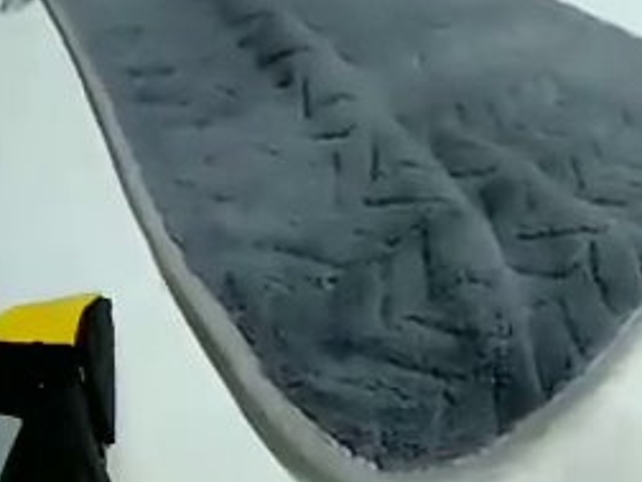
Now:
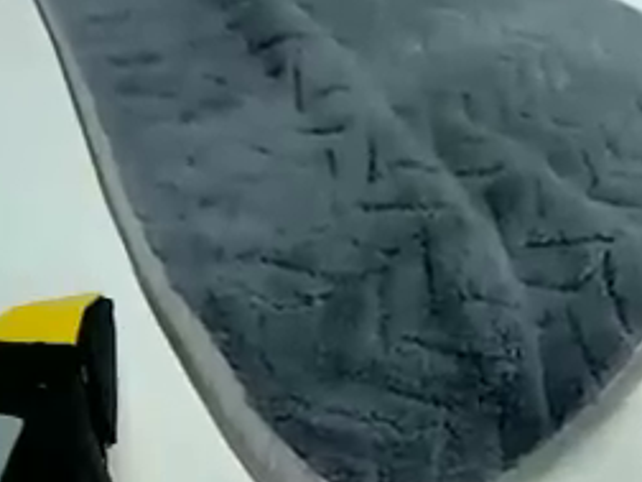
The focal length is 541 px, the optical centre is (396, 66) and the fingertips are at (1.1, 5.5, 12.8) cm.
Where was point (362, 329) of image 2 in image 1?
[366, 308]
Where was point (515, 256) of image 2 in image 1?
[507, 246]
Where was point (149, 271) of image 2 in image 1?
[168, 257]
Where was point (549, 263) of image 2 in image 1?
[538, 253]
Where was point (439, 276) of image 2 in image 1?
[436, 263]
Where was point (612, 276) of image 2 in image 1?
[597, 264]
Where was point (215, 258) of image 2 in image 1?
[230, 246]
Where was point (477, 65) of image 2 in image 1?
[472, 79]
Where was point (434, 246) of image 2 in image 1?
[432, 235]
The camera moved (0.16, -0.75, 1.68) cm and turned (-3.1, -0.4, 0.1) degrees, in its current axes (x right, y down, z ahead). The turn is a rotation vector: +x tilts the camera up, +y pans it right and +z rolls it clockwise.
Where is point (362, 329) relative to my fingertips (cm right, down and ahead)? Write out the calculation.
Match in image 1: (366, 308)
Lens distortion: too large to triangulate
Estimated depth ~ 12.3 cm
Right of the camera ~ -0.9 cm
Down from the camera ~ 6.5 cm
From the fingertips = (right, down, depth) - fingertips = (-0.9, 6.5, 12.3) - (1.1, 5.5, 12.8) = (-2.0, 1.0, -0.5) cm
Would closing now pinch that exact spot? yes
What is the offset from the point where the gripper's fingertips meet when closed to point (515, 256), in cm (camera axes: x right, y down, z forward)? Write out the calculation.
Match in image 1: (507, 246)
Lens distortion: significant, but it mostly cancels in the depth
With the camera's turn undone = (507, 246) rotated by (3.1, 0.4, -0.1) degrees = (509, 214)
Shift in y = 214 - 256 = -42 px
Pixels from centre = 214 - 66 = 148 px
Depth = (focal length * move down - pixels from centre * move ahead) / shift = (541 * (-0.75) - 148 * 1.68) / (-42) = (-405.75 - 248.64) / (-42) = -654.39 / (-42) = 15.6 cm
Right of the camera ~ 3.7 cm
Down from the camera ~ 5.8 cm
From the fingertips = (right, down, depth) - fingertips = (3.7, 5.8, 15.6) - (1.1, 5.5, 12.8) = (2.6, 0.3, 2.8) cm
Would closing now pinch that exact spot? no
